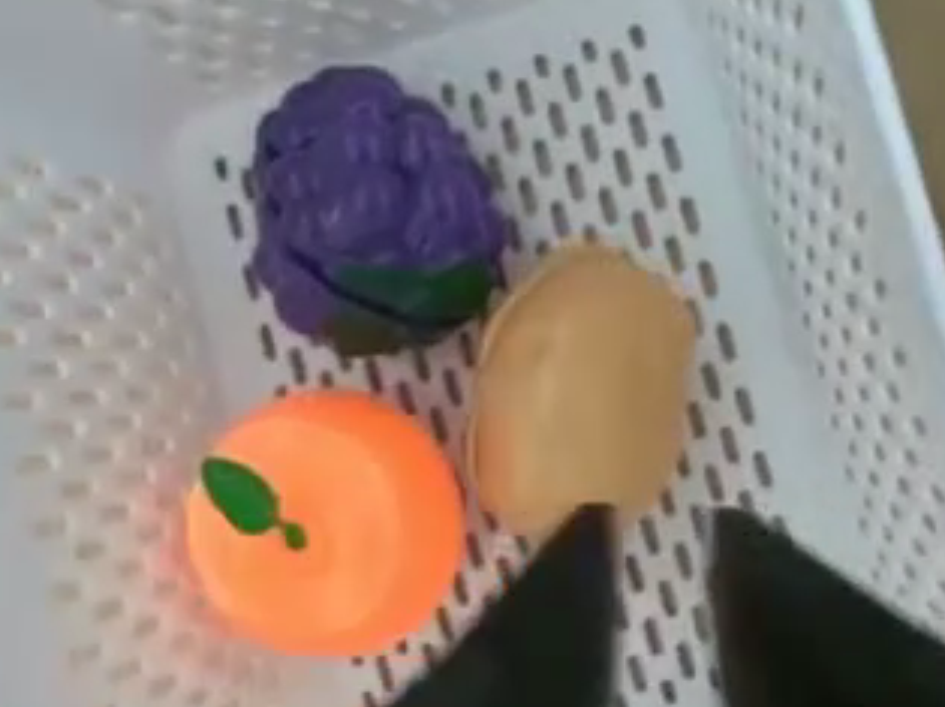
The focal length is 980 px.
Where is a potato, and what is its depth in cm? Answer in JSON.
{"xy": [579, 392], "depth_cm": 17.3}
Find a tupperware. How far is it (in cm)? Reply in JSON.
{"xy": [877, 410], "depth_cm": 15.6}
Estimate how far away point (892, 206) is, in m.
0.127
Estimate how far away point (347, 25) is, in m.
0.206
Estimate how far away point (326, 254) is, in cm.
17.7
